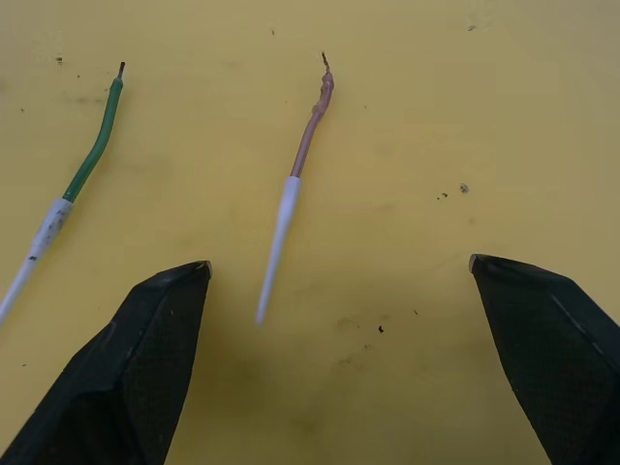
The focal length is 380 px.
### Checking: how far is the spot at column 436, row 252 from my camera right now? Report lengths in mm.
about 117 mm

### What depth would a depth sensor at the camera report for the spot at column 138, row 106? Report lengths in mm.
about 130 mm

### Find the distance between the spot at column 561, row 277 and the camera. Report lengths in mm.
about 77 mm

### What distance separates the spot at column 80, row 362 from the camera? Report lengths in mm.
about 60 mm

### What's the range from the camera to the spot at column 261, row 341? Report lengths in mm.
about 100 mm

### How far from the camera would you say the spot at column 318, row 137 is? Report lengths in mm.
about 131 mm

### In this image, is the spot at column 241, row 63 over 300 mm away from the camera?
no

